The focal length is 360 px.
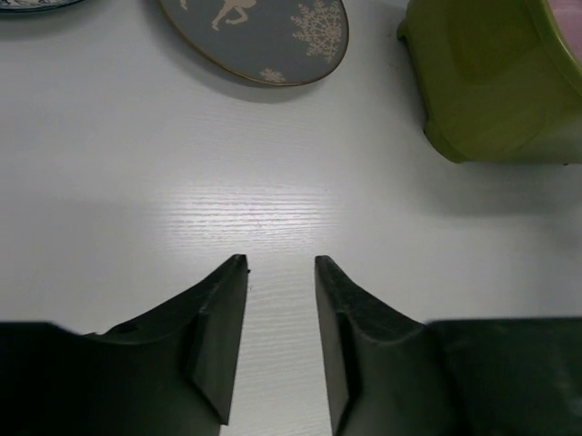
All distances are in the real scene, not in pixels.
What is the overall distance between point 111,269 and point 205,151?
4.84 inches

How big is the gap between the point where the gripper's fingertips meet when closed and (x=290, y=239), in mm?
167

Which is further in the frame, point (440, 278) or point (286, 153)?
point (440, 278)

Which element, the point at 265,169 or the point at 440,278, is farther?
the point at 440,278

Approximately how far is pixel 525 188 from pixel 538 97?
203 mm

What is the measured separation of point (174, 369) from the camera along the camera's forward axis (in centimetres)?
6.4

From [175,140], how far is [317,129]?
0.471 ft

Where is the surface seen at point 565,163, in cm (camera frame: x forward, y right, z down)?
(53.0, 40.9, -8.9)

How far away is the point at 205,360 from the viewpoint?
0.085 metres

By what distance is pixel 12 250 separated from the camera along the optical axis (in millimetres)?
232

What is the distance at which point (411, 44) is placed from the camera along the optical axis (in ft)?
1.439

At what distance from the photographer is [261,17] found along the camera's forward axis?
1.203 ft

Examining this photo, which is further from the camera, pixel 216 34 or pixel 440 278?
pixel 440 278

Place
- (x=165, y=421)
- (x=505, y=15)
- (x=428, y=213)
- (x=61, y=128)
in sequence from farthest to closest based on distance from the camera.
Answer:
(x=428, y=213) > (x=505, y=15) > (x=61, y=128) > (x=165, y=421)

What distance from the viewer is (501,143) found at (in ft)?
1.252

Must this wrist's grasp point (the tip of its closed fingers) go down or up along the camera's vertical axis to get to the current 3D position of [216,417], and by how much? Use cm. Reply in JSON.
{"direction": "down", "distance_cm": 3.7}

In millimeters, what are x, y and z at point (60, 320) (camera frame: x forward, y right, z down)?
(232, -154, 64)

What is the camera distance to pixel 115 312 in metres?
0.246

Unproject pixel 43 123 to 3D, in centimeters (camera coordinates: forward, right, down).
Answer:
(26.1, -18.6, -7.4)

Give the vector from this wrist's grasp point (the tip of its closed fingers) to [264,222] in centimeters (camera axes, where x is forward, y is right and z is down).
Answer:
(16.2, -2.0, -1.7)

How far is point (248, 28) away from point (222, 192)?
0.584ft

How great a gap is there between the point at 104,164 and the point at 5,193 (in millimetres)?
65

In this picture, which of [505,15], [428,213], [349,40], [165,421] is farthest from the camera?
[349,40]

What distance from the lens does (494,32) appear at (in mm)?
329

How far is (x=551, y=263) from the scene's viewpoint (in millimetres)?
457

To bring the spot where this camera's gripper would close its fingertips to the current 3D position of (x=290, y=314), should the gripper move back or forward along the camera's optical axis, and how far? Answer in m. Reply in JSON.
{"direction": "forward", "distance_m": 0.148}

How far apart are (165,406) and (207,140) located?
27.4 cm
